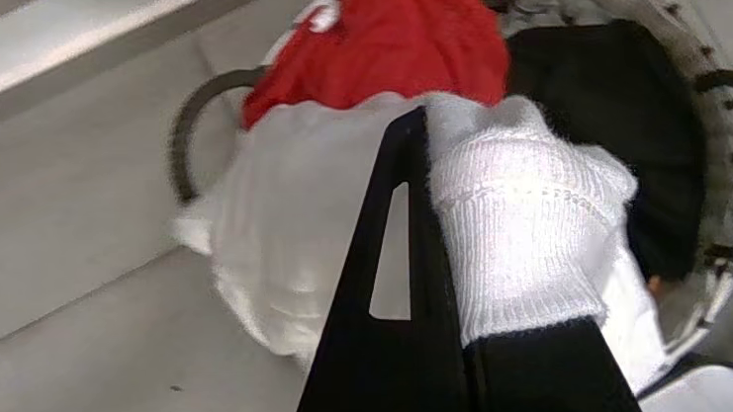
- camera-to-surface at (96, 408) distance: 78.5 cm
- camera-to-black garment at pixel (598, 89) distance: 46.5 cm
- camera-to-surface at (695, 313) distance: 45.7 cm
